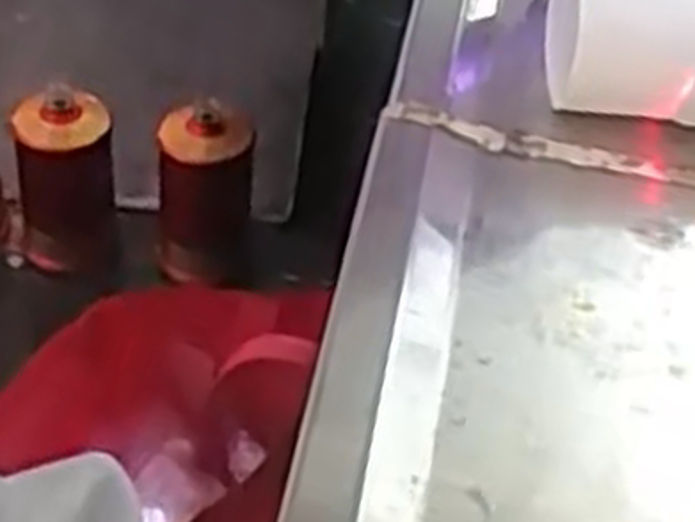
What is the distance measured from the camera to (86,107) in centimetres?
125.0

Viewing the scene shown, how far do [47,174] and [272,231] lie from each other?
240 mm

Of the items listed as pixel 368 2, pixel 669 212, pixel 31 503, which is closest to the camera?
pixel 31 503

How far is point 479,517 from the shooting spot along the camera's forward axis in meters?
0.436

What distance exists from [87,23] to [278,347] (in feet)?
3.004

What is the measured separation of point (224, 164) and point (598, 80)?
27.47 inches

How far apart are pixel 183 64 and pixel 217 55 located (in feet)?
0.171

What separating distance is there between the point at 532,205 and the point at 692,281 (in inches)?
3.02

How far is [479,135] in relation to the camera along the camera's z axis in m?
0.580

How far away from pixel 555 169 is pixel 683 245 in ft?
0.220

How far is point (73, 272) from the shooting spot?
4.425 ft

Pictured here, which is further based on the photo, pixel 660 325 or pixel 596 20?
pixel 596 20

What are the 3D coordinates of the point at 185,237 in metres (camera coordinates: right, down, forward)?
(-0.152, -0.023, 1.280)

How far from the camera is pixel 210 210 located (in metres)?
1.267

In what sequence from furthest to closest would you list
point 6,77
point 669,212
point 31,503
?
point 6,77, point 669,212, point 31,503

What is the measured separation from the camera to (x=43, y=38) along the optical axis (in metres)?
1.714

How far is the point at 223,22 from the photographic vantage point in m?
1.648

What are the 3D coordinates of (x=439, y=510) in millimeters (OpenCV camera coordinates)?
(30, 80, 436)

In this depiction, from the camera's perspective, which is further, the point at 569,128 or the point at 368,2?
the point at 368,2

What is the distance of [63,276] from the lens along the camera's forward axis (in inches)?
53.33

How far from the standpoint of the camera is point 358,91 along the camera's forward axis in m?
1.946

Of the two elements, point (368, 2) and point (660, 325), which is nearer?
point (660, 325)

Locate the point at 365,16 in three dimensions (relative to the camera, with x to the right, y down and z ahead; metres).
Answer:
(0.026, -0.350, 1.901)
